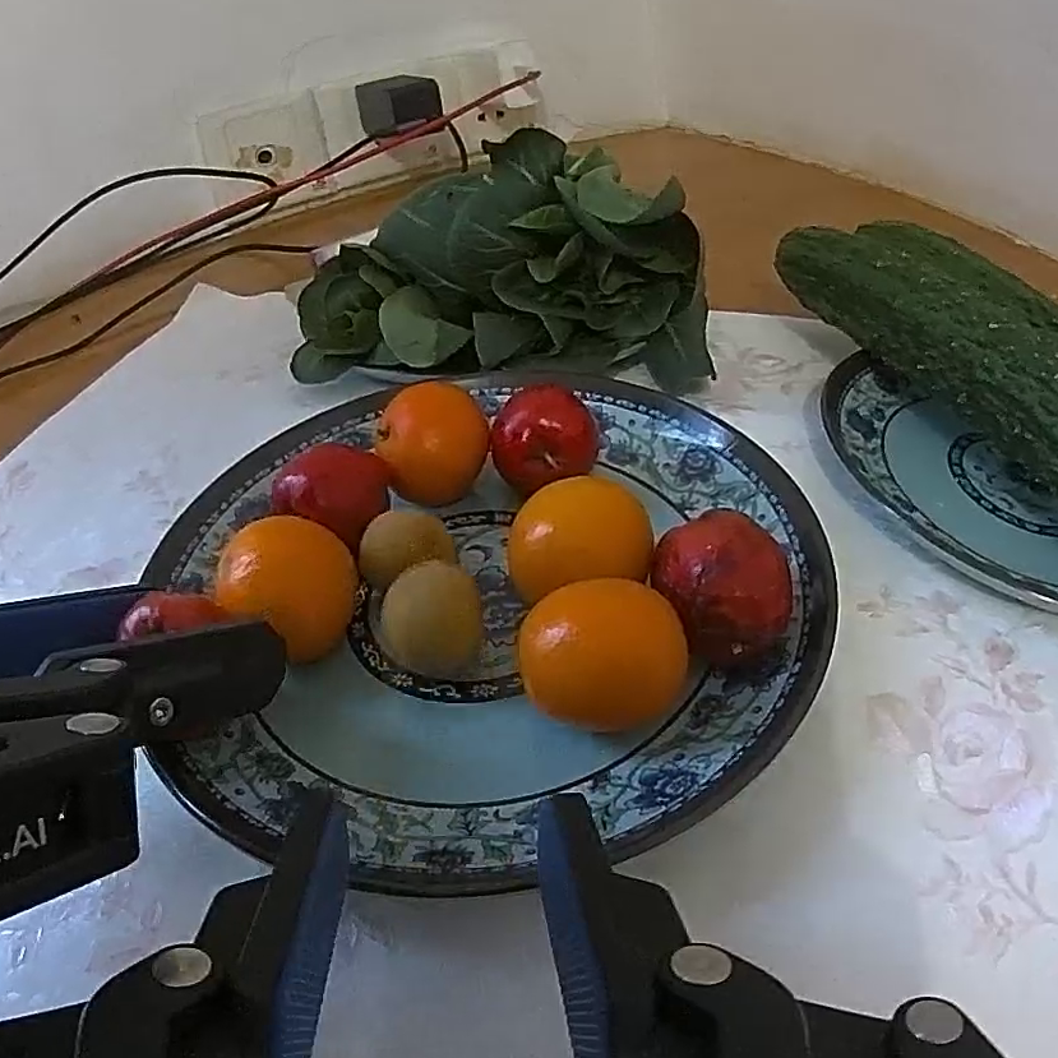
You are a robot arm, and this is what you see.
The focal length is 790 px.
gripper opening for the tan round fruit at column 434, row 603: 2.3 centimetres
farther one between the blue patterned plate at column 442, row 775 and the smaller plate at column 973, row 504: the smaller plate
